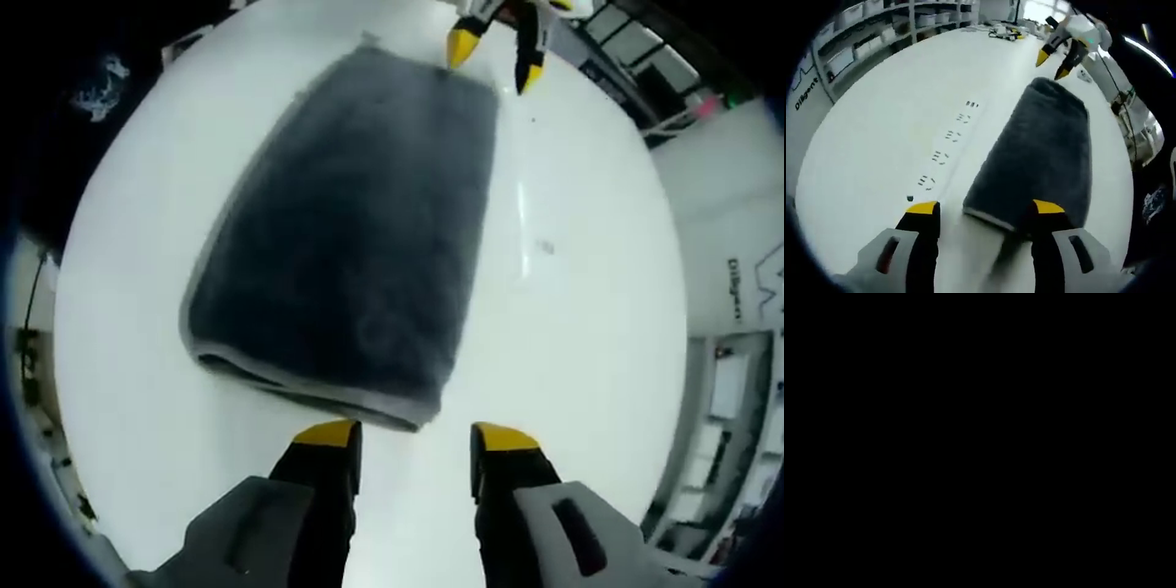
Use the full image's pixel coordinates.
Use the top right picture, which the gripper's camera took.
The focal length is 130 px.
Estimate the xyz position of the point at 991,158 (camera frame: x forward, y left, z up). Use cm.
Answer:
(17.0, -1.0, -1.6)

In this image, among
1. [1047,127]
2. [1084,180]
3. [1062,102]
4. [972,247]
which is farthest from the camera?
[1062,102]

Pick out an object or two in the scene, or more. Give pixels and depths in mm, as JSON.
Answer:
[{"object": "dark grey towel", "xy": [1042, 159], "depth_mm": 176}, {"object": "white table", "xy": [883, 146], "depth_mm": 184}]

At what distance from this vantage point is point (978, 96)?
27.0 cm

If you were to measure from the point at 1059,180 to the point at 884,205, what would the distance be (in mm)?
260

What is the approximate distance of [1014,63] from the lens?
403mm

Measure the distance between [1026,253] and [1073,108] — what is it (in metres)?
0.314

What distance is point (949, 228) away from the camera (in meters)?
0.137

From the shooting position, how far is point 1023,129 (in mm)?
203

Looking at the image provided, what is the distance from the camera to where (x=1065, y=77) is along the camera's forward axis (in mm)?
435

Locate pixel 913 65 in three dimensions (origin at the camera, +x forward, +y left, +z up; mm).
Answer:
(350, 252, 290)

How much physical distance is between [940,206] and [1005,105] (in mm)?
224

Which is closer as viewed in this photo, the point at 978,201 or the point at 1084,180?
the point at 978,201

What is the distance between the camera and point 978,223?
0.145m

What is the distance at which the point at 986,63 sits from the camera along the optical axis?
0.375m

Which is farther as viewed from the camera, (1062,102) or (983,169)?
(1062,102)

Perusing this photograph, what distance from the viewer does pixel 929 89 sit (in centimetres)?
27.3

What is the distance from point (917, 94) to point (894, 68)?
0.904 ft
